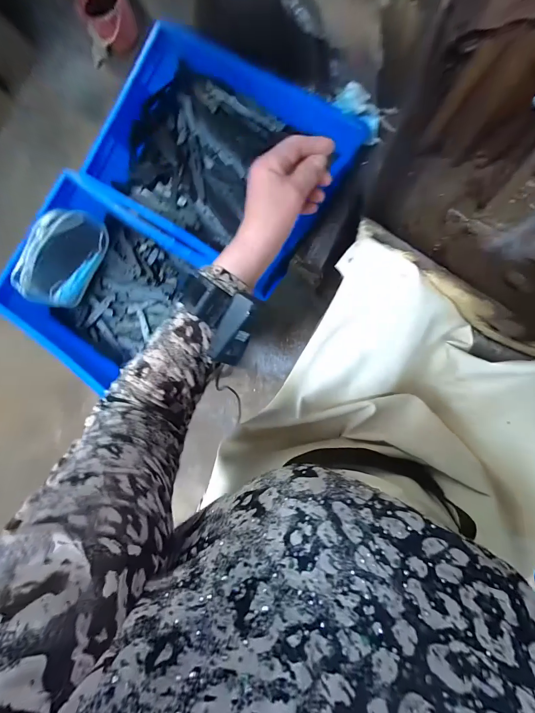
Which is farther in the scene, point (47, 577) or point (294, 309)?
point (294, 309)

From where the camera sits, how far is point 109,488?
19.4 centimetres

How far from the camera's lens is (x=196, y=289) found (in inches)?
11.49

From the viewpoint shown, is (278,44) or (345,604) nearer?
(345,604)

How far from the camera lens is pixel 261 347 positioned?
1.260 meters

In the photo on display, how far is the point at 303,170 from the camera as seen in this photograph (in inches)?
11.63

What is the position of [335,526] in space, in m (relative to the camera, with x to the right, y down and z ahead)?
(0.042, 0.106, 0.191)

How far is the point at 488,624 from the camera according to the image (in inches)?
6.99

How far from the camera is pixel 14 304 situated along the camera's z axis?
0.594 metres

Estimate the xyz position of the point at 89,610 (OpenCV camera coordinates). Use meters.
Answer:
(-0.078, 0.111, 0.133)

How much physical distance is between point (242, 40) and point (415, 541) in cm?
67.9

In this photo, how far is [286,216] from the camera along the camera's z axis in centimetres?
29.2

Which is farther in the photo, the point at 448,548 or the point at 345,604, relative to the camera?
the point at 448,548

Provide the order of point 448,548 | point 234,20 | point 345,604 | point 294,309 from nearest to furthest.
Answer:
point 345,604
point 448,548
point 234,20
point 294,309

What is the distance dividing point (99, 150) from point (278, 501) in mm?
677

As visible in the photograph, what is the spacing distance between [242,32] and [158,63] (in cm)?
17.9

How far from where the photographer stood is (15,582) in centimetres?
13.9

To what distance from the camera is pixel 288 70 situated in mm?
485

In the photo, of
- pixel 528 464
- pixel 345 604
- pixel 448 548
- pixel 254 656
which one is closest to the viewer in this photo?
pixel 254 656

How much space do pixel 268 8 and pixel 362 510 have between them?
0.622 m

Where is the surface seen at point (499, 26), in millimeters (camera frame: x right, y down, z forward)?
(233, -332, 305)

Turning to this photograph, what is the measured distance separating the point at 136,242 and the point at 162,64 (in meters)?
0.312

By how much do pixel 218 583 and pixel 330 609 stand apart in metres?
0.062
